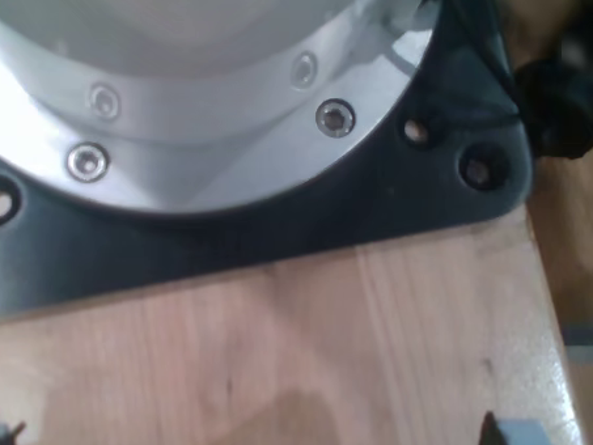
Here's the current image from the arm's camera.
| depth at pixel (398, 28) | 18.0 cm |
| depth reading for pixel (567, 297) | 99.5 cm |
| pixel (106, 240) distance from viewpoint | 17.8 cm |
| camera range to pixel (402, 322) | 18.6 cm |
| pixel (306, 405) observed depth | 18.1 cm |
